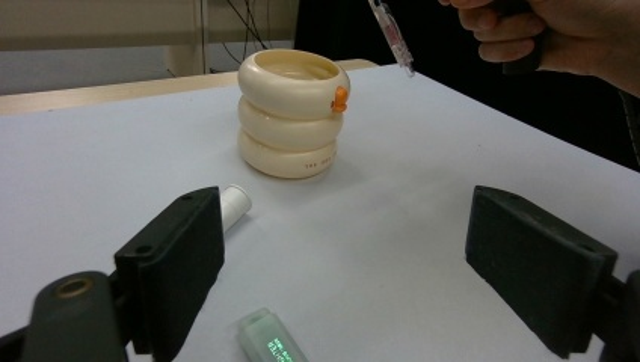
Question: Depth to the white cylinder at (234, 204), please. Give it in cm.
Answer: 25.2 cm

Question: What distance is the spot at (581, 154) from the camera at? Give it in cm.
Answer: 47.6 cm

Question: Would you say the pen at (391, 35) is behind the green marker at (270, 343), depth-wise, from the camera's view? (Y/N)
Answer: Y

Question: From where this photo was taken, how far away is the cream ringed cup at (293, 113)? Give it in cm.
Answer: 27.4 cm

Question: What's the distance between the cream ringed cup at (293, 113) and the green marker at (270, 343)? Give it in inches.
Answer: 6.8 in

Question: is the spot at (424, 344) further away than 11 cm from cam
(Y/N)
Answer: Y

